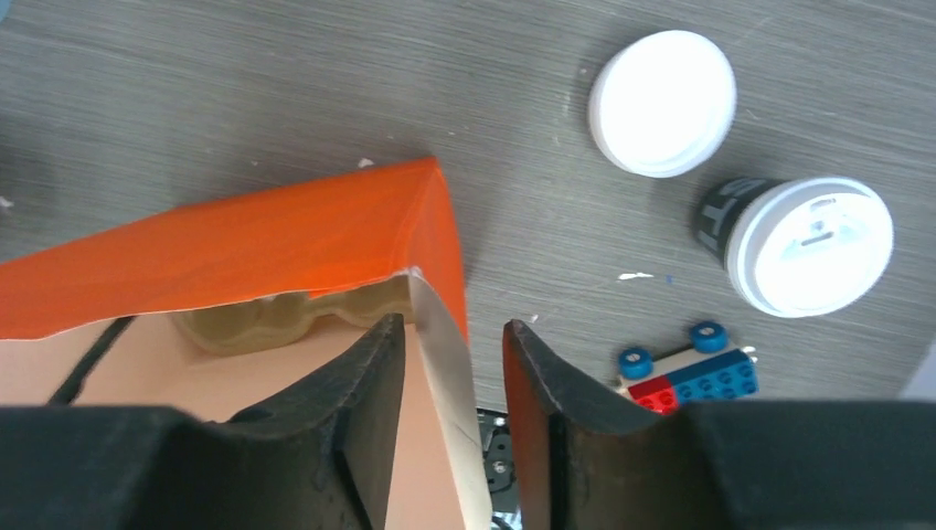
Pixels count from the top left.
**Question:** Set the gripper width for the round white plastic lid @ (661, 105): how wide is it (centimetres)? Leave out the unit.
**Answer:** 9.7

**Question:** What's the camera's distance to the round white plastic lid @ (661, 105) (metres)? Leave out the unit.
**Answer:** 0.322

